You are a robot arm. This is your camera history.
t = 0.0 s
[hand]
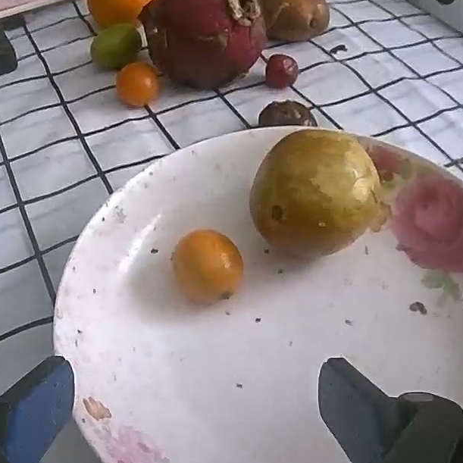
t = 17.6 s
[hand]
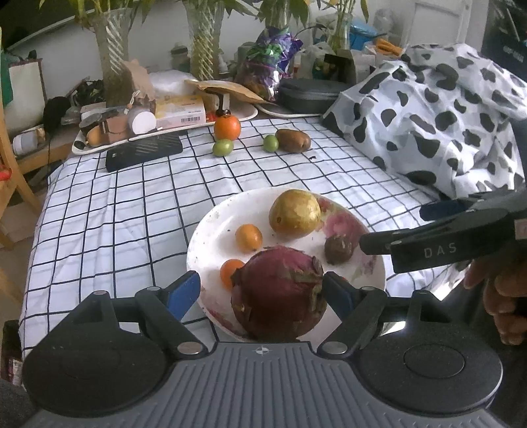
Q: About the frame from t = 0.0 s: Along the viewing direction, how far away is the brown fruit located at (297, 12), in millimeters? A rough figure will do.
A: Its depth is about 372 mm.
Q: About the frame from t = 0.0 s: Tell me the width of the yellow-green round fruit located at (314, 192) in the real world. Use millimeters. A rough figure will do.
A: Around 58 mm, I'd say.
